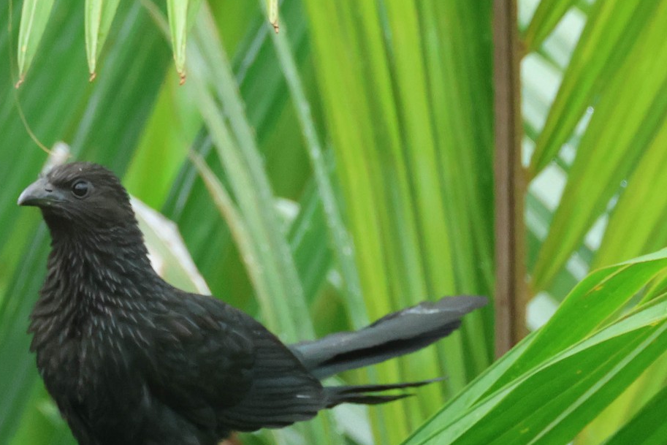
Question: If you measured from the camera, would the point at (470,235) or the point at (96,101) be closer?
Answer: the point at (470,235)

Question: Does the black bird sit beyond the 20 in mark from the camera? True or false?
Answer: true

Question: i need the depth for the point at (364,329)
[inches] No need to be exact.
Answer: 36 in

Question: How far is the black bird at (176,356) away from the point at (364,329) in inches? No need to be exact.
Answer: 5 in

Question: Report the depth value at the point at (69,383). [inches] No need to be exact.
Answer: 36 in

